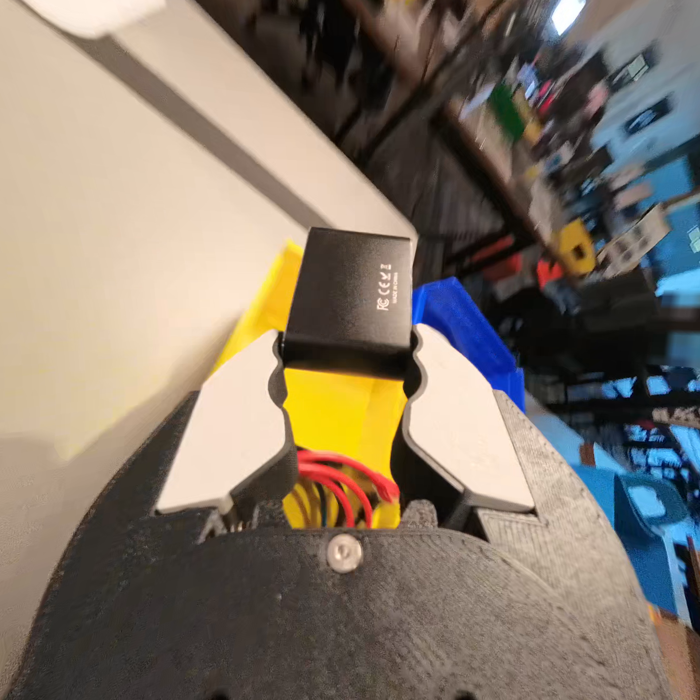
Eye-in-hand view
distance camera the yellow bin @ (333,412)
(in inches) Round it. 14
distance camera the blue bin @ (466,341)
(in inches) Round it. 22
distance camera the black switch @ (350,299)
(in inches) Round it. 5
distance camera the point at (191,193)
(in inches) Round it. 12
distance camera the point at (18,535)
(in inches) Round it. 7
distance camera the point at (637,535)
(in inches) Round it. 22
